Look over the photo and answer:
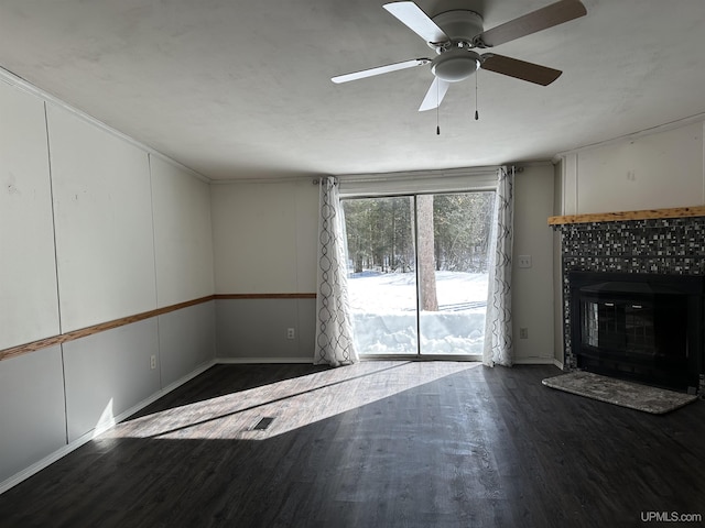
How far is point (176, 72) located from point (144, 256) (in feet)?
6.12

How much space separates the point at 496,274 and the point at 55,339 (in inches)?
153

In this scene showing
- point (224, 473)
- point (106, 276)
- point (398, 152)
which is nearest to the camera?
point (224, 473)

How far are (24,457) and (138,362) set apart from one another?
1093 mm

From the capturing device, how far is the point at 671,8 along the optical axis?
160cm

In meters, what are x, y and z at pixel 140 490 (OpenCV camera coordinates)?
(-1.16, 1.24, 2.17)

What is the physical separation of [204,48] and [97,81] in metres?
0.78

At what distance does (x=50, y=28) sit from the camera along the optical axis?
5.49 ft

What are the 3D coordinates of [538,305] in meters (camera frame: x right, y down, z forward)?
(2.05, 0.46, 4.36)

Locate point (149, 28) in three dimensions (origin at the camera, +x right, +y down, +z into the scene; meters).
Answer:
(-0.86, -1.00, 1.68)

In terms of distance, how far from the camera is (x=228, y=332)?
15.8 ft

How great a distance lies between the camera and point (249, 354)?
15.7 feet

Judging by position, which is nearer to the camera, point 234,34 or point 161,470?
point 234,34

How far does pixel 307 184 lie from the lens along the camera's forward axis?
4.70 m

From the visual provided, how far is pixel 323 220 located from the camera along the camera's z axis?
4570 mm

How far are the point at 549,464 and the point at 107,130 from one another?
3718 millimetres

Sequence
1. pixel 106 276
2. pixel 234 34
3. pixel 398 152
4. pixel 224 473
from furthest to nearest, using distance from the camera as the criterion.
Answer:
pixel 398 152
pixel 106 276
pixel 224 473
pixel 234 34

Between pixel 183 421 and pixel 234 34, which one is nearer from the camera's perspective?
pixel 234 34

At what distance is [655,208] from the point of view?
3320 mm

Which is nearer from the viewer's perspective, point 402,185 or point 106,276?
point 106,276

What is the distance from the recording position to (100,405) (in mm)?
2852

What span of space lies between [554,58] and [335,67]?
1.12 m

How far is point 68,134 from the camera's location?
2598mm
